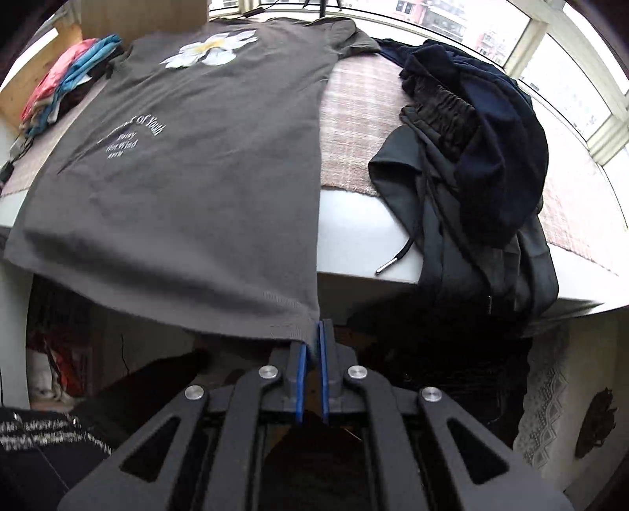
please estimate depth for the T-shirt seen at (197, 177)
179 millimeters

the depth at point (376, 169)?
202 millimeters

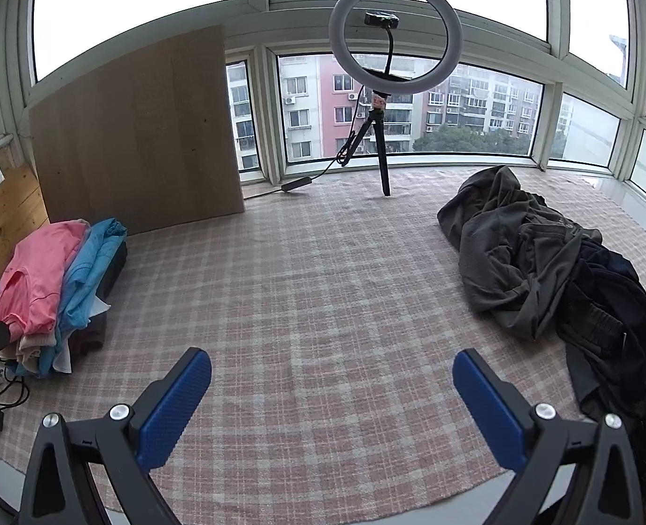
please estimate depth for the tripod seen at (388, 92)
491 millimeters

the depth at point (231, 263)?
468 millimeters

